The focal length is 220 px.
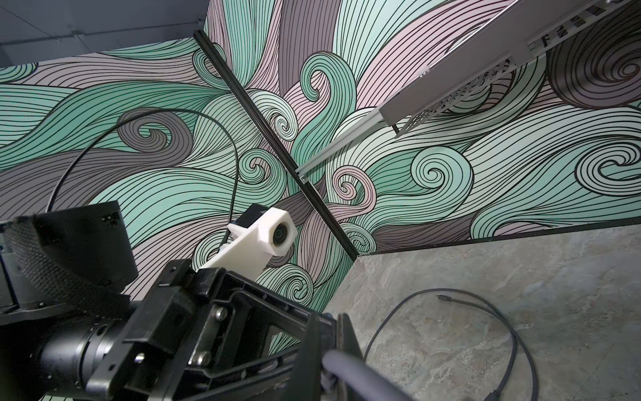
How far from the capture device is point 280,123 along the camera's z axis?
0.775m

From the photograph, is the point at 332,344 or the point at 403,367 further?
the point at 403,367

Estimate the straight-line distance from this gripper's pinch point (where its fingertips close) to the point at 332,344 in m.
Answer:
0.009

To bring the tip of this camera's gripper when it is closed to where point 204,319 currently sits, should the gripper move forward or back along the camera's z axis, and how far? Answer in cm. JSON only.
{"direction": "forward", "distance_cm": 2.6}

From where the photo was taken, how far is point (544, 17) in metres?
0.246

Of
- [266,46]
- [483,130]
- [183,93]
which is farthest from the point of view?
[183,93]

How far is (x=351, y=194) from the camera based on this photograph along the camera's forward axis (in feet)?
2.526

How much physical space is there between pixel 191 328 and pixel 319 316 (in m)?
0.070

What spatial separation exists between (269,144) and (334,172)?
0.258m

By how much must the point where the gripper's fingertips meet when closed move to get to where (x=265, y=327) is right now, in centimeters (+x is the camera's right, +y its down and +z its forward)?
(-4.1, 2.9, 5.3)

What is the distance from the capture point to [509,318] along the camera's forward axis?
38.7 cm

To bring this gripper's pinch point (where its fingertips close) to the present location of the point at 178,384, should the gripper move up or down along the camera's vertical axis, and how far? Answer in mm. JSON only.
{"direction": "down", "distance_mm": 27}

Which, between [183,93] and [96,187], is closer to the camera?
[96,187]

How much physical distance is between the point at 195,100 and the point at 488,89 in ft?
2.572

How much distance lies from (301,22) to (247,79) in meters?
0.286

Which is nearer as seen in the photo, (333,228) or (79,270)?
(79,270)

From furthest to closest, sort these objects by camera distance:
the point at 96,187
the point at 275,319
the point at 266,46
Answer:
the point at 266,46
the point at 96,187
the point at 275,319

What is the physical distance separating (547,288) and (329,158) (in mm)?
579

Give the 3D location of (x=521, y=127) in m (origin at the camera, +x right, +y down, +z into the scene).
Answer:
(0.376, -0.127, 0.432)

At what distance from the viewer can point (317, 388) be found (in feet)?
0.206

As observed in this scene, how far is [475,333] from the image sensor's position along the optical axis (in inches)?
15.79

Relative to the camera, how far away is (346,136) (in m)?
0.615

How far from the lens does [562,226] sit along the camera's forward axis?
0.469 m

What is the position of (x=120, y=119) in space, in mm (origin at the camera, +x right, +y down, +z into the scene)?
(-535, -190, 584)

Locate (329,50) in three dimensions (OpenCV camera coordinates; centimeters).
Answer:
(0.9, -33.7, 55.2)

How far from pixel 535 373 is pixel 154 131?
0.916 metres

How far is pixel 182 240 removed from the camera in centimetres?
59.8
